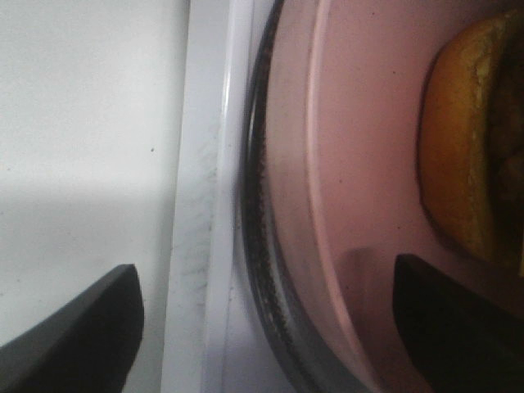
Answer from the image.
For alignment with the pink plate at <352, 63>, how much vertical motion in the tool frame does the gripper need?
2.4 in up.
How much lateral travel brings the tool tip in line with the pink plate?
It's 1.2 in right.
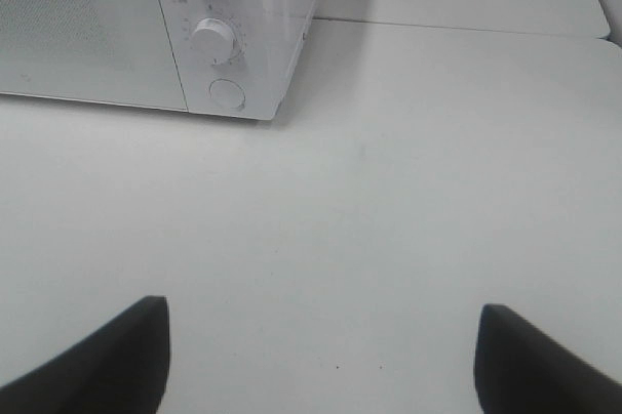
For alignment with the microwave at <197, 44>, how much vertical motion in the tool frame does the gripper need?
1.6 in up.
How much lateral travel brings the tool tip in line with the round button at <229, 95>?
It's 3.6 in left.
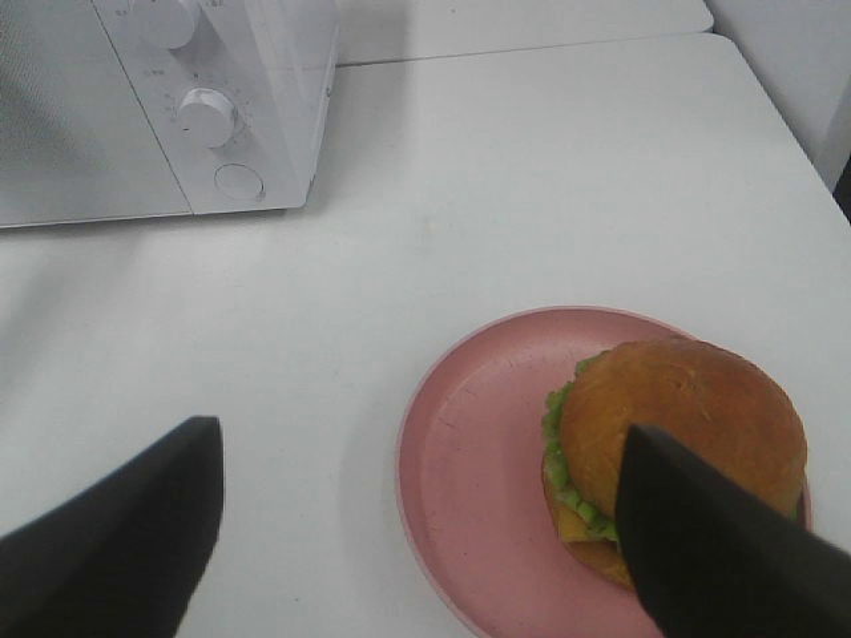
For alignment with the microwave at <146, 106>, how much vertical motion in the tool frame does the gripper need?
1.1 in up.
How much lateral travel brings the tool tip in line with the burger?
It's 4.3 in right.
